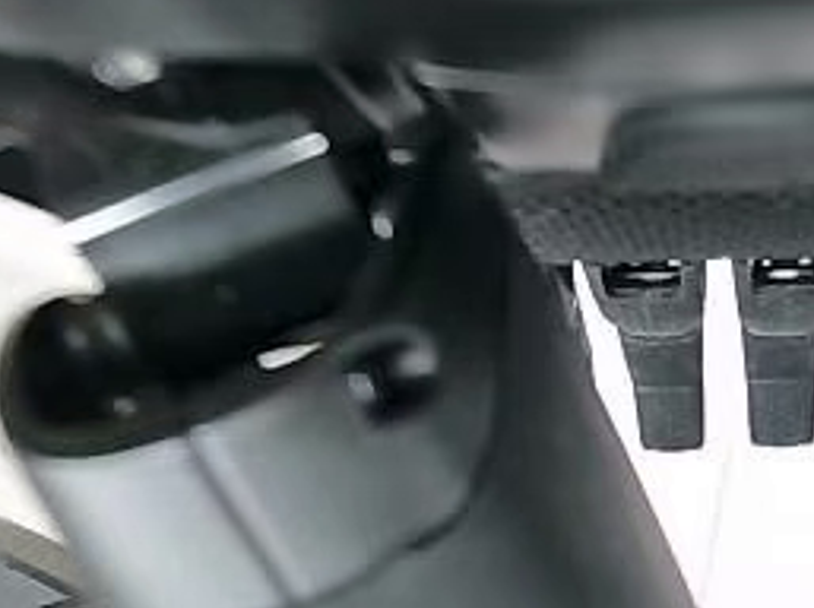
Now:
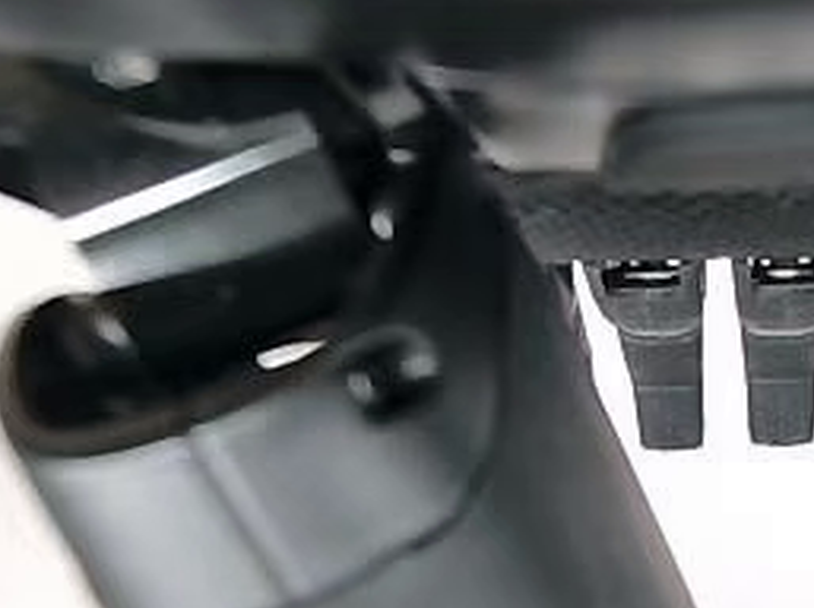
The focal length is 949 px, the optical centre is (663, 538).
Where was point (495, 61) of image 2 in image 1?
on the gripper
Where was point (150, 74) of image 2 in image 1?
on the gripper
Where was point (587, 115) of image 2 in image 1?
on the gripper
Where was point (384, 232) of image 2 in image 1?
on the gripper
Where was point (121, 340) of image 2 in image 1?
on the gripper
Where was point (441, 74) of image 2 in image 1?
on the gripper
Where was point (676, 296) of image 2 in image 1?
on the gripper
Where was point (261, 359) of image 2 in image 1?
on the gripper
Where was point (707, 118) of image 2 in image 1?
on the gripper
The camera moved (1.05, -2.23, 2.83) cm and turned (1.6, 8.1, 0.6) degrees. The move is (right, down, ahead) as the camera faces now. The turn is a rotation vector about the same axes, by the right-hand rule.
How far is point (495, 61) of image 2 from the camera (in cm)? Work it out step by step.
Match in image 1: it moves with the camera, so can't triangulate
Depth ≈ 5.3 cm
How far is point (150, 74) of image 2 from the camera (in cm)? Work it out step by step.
Match in image 1: it moves with the camera, so can't triangulate
Depth ≈ 5.1 cm
